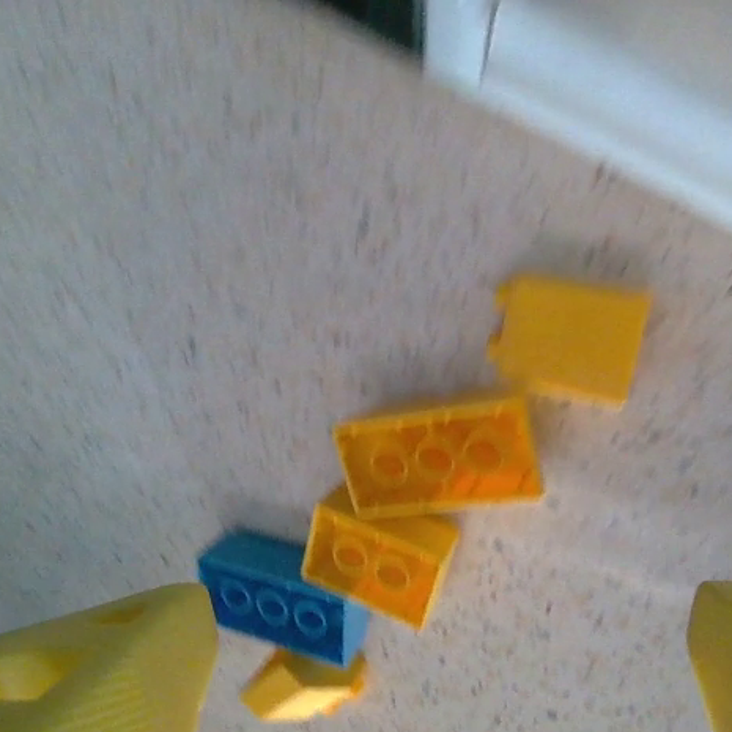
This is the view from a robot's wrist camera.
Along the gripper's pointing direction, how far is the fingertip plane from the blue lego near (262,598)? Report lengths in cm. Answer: 10.4 cm.
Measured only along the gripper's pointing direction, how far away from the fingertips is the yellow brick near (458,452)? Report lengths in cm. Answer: Estimated 9.2 cm.
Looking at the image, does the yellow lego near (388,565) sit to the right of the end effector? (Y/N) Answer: N
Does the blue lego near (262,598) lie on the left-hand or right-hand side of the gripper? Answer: I'm going with left.
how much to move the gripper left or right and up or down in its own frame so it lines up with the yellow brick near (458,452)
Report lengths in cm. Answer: Go 0.3 cm right and 3.0 cm down.
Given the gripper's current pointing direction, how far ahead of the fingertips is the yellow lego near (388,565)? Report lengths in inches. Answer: 3.6 in.
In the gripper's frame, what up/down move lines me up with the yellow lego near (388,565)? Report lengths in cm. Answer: Move the gripper 7.6 cm down.
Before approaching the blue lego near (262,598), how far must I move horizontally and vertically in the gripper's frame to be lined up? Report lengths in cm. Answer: Move the gripper 7.0 cm left and 10.3 cm down.
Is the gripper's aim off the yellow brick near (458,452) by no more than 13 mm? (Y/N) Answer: N
